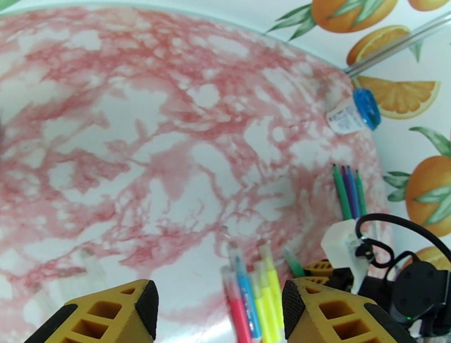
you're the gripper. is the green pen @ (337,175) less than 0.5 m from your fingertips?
Yes
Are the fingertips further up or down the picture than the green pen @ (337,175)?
Down
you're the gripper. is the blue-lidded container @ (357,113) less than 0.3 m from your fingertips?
No
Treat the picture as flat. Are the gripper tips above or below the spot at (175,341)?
Above
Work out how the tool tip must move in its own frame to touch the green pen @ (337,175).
Right: 0.231 m, down: 0.117 m, forward: 0.326 m
